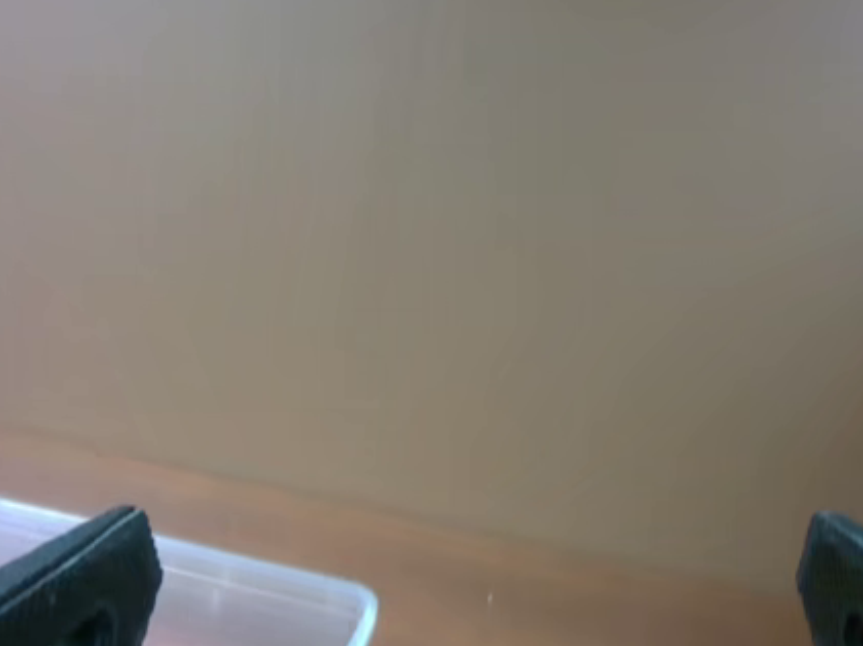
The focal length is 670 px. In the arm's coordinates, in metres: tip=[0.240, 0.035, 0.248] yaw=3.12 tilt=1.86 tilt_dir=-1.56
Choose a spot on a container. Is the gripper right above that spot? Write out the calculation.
Container: at (249, 612)
Spot straight below the gripper: below the image
Offset right in the image ≈ -0.106 m
Offset up in the image ≈ 0.253 m
Image right, in the arm's axes = (cos(yaw), sin(yaw)) = (cos(3.12), sin(3.12)) = (-1.000, 0.022)
Image up, in the arm's axes = (-sin(yaw), cos(yaw)) = (-0.022, -1.000)
Move = offset right * image right + offset up * image up = -0.106 * (-1.000, 0.022) + 0.253 * (-0.022, -1.000) = (0.100, -0.255) m
New position = tip + move = (0.240, 0.035) + (0.100, -0.255) = (0.340, -0.220) m
Length of the move = sqrt(0.100^2 + (-0.255)^2) = 0.274 m
Lined up (within 0.02 m)? 0.274 >= 0.02, so no
